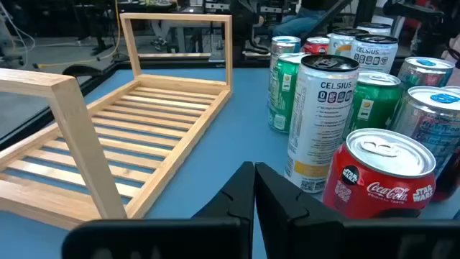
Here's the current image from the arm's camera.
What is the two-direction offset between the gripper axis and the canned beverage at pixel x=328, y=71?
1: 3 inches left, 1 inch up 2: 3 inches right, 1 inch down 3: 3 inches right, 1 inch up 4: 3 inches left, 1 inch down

3

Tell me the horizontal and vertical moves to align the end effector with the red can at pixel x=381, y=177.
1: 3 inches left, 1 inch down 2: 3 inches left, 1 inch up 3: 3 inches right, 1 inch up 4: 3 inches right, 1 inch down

4

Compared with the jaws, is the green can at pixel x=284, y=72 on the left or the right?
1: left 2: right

2

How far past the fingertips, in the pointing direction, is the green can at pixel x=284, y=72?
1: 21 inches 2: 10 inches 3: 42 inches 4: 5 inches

2

